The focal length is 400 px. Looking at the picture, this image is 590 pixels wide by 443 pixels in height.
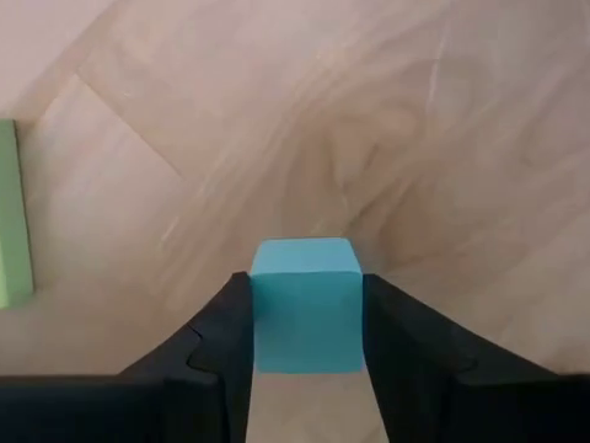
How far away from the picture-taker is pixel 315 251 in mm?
116

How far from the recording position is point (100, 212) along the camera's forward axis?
0.130 metres

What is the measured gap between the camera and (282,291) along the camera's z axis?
10.2cm

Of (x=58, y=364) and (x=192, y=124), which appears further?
(x=58, y=364)

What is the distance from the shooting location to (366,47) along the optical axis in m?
0.119

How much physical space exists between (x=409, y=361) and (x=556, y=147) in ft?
0.304

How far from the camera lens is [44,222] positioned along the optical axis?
0.131 m

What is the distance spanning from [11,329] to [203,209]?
0.291ft

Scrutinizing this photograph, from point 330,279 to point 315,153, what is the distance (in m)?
0.044

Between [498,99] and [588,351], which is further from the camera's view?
[588,351]

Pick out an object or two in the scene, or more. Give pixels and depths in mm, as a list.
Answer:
- small light-blue cube (306, 302): 102 mm
- pale wooden table (483, 147): 126 mm

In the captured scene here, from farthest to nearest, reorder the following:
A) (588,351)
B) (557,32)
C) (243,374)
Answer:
(588,351), (557,32), (243,374)

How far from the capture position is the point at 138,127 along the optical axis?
0.123 metres

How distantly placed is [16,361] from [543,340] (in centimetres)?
19.3

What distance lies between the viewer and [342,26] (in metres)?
0.117

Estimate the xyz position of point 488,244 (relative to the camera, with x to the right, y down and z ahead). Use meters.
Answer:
(0.062, 0.007, 0.133)

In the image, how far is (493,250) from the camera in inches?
5.27

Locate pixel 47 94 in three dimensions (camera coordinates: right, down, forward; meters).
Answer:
(-0.079, -0.041, 0.121)
